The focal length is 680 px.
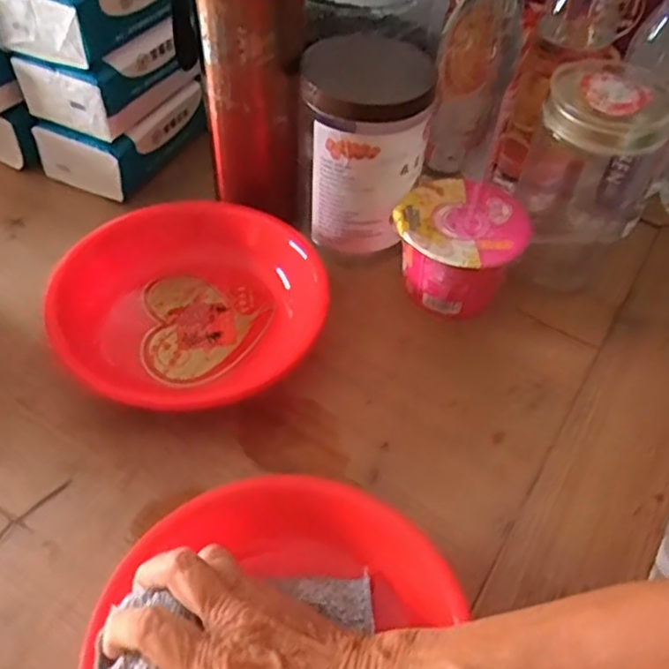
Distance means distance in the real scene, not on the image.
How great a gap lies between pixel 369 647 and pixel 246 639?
0.191 ft

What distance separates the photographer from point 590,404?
48.7cm

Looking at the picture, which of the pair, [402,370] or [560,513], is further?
[402,370]

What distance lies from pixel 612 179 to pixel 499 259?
0.484 ft

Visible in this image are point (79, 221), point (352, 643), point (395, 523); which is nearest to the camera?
point (352, 643)

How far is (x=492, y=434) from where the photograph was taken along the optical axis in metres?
0.464

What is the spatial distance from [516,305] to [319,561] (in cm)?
25.9

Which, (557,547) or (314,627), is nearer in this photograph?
(314,627)

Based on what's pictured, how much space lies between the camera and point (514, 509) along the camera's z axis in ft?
1.420

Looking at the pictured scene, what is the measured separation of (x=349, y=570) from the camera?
0.391m

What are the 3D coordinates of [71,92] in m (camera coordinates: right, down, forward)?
(-0.206, -0.189, 0.534)

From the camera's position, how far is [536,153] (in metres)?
0.603

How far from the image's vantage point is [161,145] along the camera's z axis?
594mm

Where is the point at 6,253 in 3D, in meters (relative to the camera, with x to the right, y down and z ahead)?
(-0.265, -0.065, 0.551)

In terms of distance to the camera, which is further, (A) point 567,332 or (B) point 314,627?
(A) point 567,332

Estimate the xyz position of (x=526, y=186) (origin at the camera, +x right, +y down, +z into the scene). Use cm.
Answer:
(17.2, -13.2, 61.1)

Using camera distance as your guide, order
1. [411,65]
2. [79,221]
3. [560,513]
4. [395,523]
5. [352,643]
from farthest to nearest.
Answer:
[79,221] > [411,65] > [560,513] > [395,523] > [352,643]

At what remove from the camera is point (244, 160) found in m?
0.538

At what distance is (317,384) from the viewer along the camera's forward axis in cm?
48.6

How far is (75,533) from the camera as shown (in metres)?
0.406

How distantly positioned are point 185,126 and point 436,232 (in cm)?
27.3

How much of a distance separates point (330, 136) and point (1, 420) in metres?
0.294

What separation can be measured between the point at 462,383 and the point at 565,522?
0.116m
